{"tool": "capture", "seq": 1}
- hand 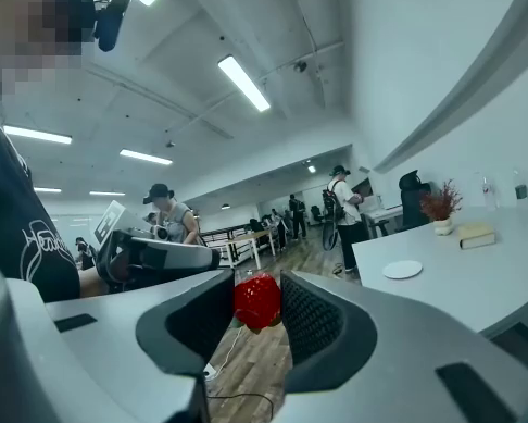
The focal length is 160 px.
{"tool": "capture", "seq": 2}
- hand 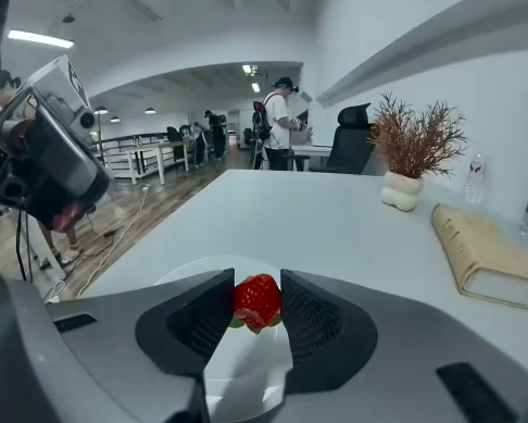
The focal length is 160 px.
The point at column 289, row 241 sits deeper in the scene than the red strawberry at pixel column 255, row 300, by 0.14 m.
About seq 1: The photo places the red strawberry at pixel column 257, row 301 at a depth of 0.10 m.
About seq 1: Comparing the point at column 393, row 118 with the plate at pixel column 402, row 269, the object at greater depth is the point at column 393, row 118.
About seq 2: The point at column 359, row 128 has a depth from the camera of 1.03 m.
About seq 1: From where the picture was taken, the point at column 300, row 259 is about 3.69 m away.
